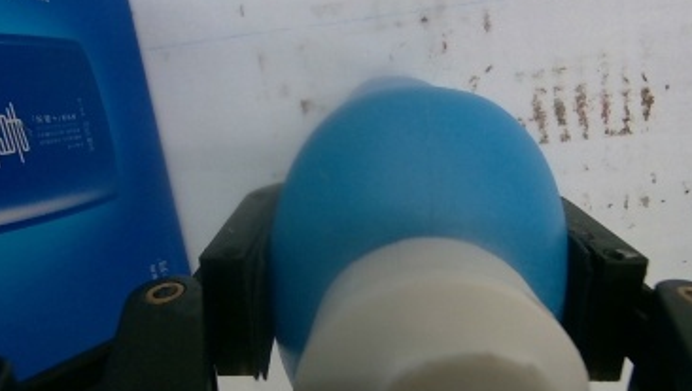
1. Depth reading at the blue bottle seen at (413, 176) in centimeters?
7.3 cm
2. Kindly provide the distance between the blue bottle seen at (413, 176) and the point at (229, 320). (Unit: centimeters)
4.2 cm
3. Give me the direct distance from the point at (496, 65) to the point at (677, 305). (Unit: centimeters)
17.2 cm
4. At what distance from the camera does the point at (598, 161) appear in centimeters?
21.9 cm
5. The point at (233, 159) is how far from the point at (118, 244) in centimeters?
7.3 cm
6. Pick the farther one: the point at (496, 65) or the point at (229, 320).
the point at (496, 65)
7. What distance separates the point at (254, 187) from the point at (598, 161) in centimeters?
19.1 cm
